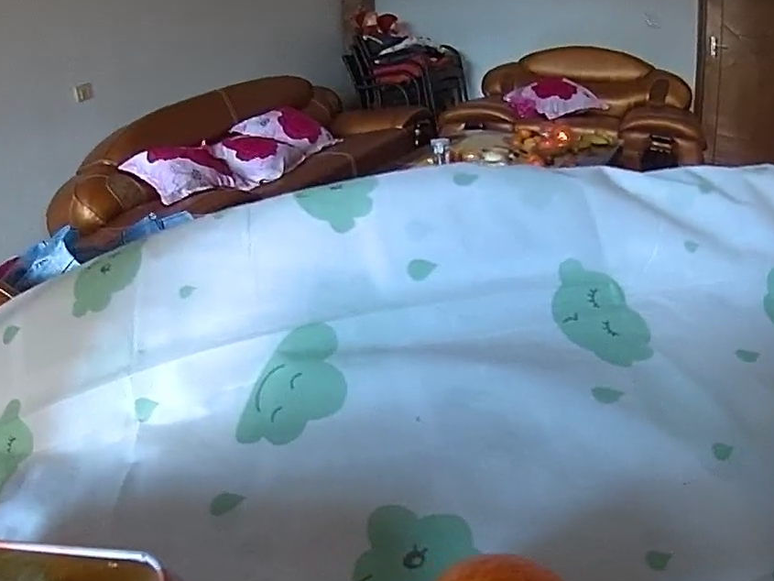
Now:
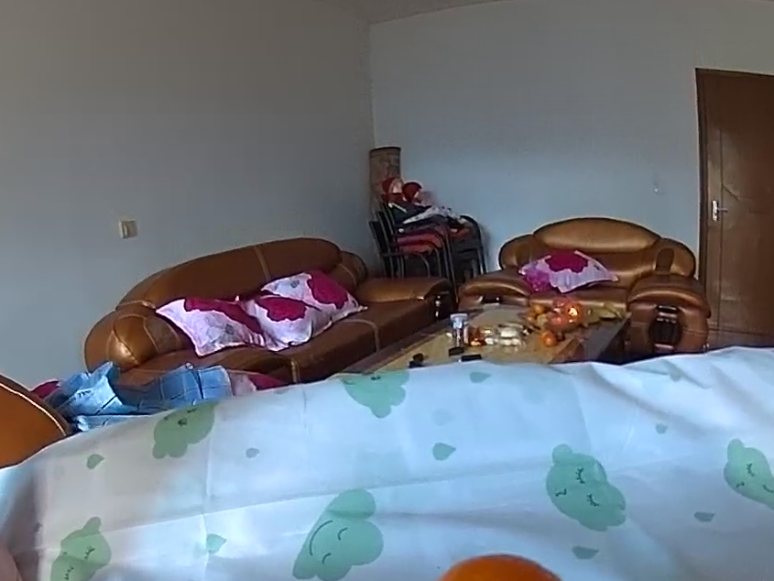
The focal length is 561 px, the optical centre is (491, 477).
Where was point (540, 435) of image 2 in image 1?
[544, 248]
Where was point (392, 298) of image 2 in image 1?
[369, 129]
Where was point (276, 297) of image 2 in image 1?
[245, 137]
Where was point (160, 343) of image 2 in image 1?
[125, 199]
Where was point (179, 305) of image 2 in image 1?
[142, 158]
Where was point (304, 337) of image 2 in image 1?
[276, 174]
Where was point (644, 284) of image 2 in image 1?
[637, 113]
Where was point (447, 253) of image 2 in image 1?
[426, 82]
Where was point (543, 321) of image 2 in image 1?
[530, 145]
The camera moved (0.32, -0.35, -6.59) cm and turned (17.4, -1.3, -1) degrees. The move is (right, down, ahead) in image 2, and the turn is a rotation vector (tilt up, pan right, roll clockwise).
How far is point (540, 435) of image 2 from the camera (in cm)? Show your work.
In image 1: (544, 248)
Lens distortion: too large to triangulate
Depth: about 35.2 cm
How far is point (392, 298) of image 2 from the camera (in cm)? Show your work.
In image 1: (369, 129)
Lens distortion: too large to triangulate
Depth: about 329.8 cm
